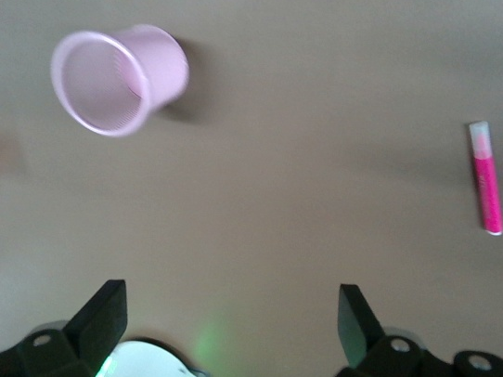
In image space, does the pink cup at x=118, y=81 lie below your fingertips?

nope

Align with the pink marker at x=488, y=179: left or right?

right

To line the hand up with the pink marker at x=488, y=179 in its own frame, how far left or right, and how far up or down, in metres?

right: 0.249, then up: 0.034

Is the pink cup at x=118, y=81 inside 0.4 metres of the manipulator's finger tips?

yep

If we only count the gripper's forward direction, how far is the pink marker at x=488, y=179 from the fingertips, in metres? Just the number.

0.205

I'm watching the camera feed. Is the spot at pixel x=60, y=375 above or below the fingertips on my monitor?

below

